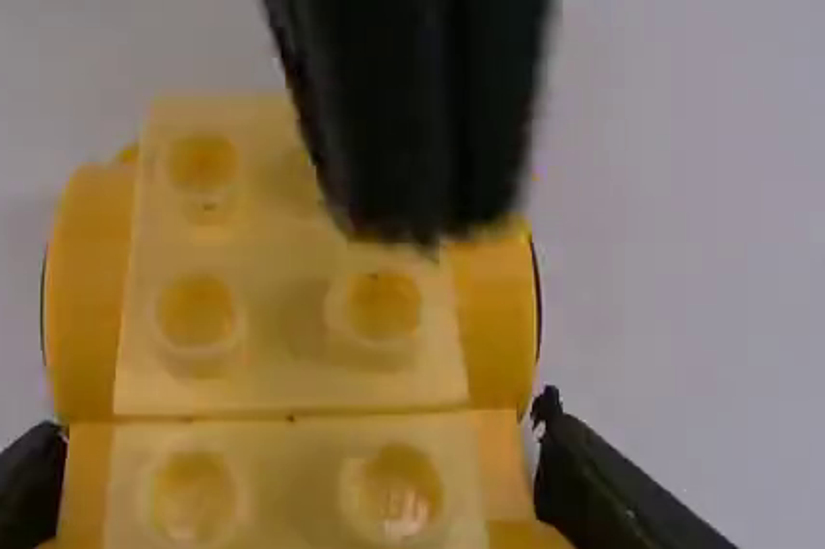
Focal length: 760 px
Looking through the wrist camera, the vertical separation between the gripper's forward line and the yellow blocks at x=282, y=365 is 3.2 cm up.
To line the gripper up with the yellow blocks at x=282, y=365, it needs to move 0.2 cm to the left.
